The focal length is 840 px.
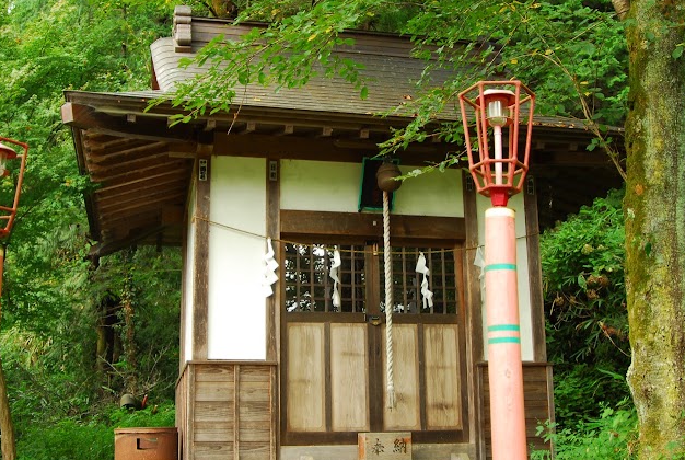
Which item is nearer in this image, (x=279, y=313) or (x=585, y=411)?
(x=279, y=313)

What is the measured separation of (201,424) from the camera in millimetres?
8129

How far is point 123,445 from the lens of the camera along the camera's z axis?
8853 mm

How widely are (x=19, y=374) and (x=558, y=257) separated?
11698 millimetres

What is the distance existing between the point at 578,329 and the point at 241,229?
6.01 metres

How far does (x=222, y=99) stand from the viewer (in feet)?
24.5

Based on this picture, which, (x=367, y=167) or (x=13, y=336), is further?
(x=13, y=336)

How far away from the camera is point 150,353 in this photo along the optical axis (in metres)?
18.5

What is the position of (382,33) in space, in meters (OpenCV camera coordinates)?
(0.51, -2.52, 10.87)

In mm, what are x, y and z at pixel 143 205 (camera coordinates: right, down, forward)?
(-2629, -325, 11189)

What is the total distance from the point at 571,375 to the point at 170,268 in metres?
9.20

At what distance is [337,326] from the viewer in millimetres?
8774

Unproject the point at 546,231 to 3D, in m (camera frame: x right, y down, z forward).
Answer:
(3.60, 0.03, 14.86)

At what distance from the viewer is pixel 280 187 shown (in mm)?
8903

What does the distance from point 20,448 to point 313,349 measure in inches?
266

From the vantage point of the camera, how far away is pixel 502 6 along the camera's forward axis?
7540mm

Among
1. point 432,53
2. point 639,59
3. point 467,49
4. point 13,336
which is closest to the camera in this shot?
point 639,59

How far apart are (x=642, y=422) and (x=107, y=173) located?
6.13 metres

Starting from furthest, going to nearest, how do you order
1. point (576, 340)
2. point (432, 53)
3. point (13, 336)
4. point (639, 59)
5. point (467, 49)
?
point (13, 336) > point (576, 340) > point (432, 53) > point (467, 49) > point (639, 59)

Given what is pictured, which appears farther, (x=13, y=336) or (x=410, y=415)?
(x=13, y=336)

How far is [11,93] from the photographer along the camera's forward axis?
11714 millimetres

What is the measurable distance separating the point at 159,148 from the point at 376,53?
335 cm

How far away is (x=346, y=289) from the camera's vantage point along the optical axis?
29.5 ft
